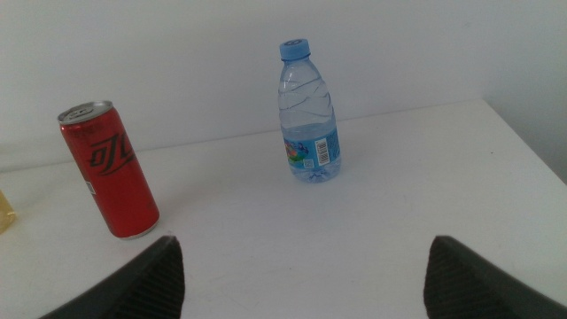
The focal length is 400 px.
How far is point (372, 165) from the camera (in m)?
0.501
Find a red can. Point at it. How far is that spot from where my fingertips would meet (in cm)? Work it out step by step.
Where the fingertips would meet: at (302, 269), depth: about 11.9 cm
Red can: at (107, 168), depth: about 41.0 cm
Forward = object depth - fingertip depth = 41.0 - 11.9 = 29.1 cm
Right of the fingertips: about -18.1 cm
Down from the fingertips: about -2.5 cm
Total distance = sqrt(forward^2 + right^2 + down^2) = sqrt(29.1^2 + (-18.1)^2 + (-2.5)^2) = 34.4 cm
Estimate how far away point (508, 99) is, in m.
0.607
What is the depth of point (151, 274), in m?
0.095
